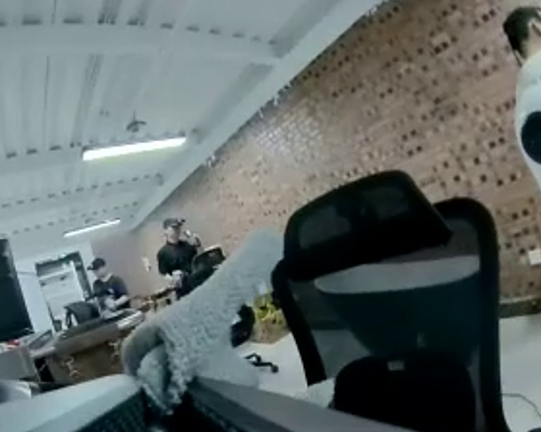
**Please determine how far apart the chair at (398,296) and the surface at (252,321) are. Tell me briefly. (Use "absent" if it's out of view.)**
The chair at (398,296) and the surface at (252,321) are 2.16 metres apart.

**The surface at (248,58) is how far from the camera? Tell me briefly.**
The surface at (248,58) sits 2.58 metres from the camera.

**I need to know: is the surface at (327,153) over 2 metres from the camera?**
Yes

